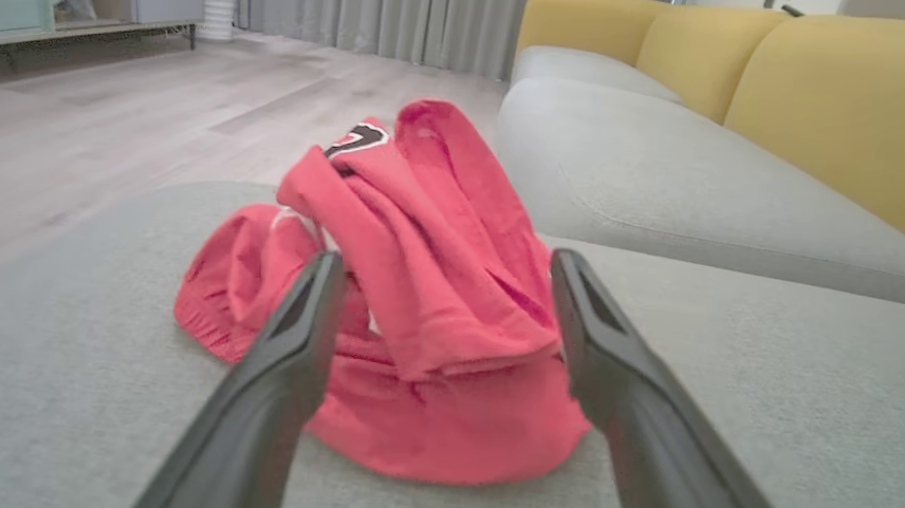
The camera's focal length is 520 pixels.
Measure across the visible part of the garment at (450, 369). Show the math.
Physical size ≈ 17.3 cm
Endpoints: (284, 176), (542, 475)
Apparent size = √((542 - 284)² + (475 - 176)²) = 395 px
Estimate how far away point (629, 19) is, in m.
2.609
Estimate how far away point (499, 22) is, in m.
3.517
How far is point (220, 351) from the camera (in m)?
0.246
